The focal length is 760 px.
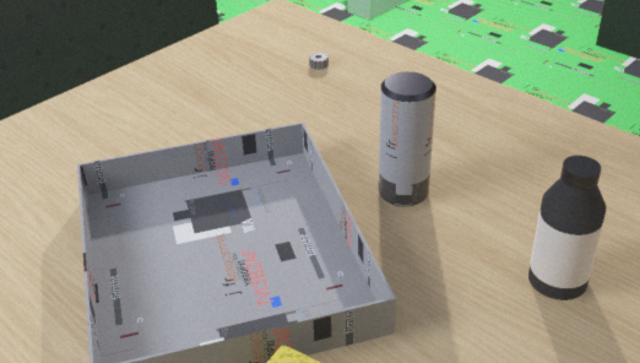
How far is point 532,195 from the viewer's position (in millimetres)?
801

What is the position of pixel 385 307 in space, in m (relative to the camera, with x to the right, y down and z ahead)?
(0.054, 0.103, 0.634)

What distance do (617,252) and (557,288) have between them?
3.74 inches

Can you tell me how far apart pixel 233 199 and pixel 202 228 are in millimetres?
53

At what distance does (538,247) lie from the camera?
0.67m

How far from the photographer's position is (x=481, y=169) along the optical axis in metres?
0.84

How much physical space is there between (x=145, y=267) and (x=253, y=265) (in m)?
0.10

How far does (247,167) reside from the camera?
0.85 m

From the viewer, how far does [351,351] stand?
25.35 inches

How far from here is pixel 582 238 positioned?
639 millimetres

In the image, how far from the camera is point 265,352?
624mm

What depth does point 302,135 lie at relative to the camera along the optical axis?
0.85 m

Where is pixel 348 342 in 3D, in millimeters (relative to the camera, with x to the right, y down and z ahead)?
(24, 135, 647)

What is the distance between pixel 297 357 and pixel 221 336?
0.09 m

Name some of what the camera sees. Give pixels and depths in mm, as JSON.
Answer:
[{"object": "tray", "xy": [221, 261], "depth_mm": 729}, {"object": "can", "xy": [406, 137], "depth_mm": 734}, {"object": "bottle", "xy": [568, 231], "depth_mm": 636}]
